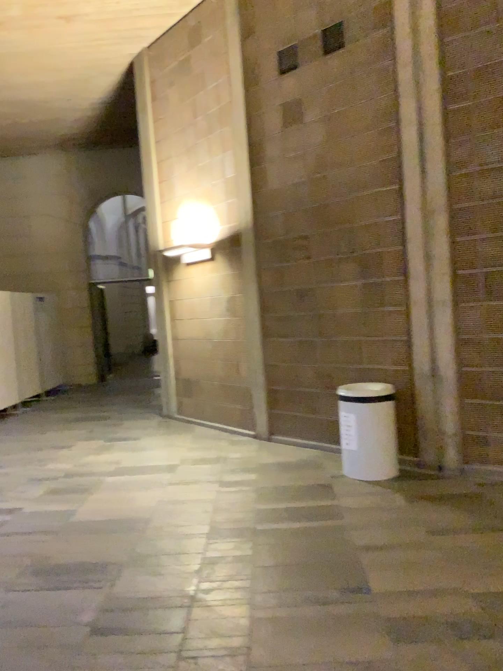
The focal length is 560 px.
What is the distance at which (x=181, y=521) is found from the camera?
381 cm

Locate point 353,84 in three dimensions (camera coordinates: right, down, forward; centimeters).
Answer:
(90, -213, 487)

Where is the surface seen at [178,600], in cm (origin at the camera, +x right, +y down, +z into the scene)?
(-36, 136, 280)

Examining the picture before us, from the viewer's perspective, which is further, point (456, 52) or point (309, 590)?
point (456, 52)

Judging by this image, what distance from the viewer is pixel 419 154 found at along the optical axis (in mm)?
4457

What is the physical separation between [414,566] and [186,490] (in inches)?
79.3

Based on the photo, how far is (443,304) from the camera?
14.5ft

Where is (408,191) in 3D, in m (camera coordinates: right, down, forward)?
(1.29, -1.11, 4.54)

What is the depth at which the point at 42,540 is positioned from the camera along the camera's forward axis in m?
3.63

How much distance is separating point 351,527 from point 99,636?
167 centimetres

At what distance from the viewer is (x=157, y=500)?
4230 mm

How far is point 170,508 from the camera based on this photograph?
4.07m

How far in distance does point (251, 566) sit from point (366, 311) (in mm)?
2539

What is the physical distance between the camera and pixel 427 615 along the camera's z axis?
2.52 meters

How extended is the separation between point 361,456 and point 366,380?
737 millimetres

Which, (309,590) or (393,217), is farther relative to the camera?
(393,217)

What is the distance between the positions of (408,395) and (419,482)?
76 cm

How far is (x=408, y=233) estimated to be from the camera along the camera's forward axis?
4570 millimetres

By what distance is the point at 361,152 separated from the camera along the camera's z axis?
483cm

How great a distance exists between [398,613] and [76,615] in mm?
1533
